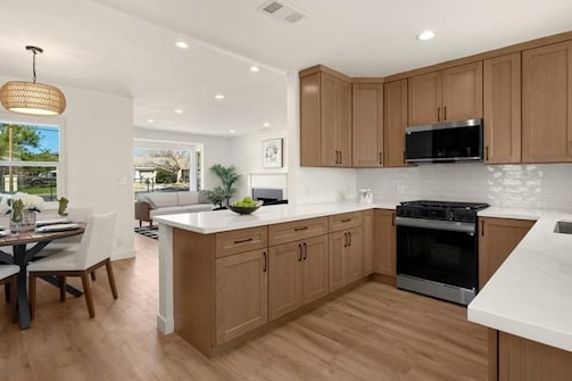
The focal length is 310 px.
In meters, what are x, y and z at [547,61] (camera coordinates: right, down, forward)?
(2.31, -1.14, 2.62)

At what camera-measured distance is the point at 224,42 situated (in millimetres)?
2721

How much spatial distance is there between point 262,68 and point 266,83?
0.69 meters

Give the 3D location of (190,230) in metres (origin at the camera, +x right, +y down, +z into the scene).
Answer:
(-0.68, 0.28, 2.20)

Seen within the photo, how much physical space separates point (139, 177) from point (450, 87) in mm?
8113

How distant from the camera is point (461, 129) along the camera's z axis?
3058mm

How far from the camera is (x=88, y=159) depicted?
435cm

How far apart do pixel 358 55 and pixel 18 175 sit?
448cm

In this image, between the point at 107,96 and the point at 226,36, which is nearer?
the point at 226,36

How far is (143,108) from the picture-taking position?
5.52 meters

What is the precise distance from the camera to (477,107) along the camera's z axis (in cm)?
300

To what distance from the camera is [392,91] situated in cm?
361

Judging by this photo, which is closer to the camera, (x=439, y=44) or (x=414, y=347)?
(x=414, y=347)

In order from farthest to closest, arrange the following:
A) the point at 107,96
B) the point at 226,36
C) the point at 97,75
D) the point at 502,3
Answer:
the point at 107,96 → the point at 97,75 → the point at 226,36 → the point at 502,3

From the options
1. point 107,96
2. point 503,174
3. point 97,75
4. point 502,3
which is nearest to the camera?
point 502,3

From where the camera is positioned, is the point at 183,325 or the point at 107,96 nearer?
the point at 183,325

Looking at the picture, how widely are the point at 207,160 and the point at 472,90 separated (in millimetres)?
7611

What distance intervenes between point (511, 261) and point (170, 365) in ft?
6.74

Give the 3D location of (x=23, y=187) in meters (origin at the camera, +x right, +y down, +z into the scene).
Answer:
(-3.44, -0.05, 4.10)

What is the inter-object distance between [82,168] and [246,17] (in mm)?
3389

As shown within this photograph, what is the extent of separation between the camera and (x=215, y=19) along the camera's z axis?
2323 millimetres

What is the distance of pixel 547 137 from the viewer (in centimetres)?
266

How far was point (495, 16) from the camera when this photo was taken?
2.24 metres
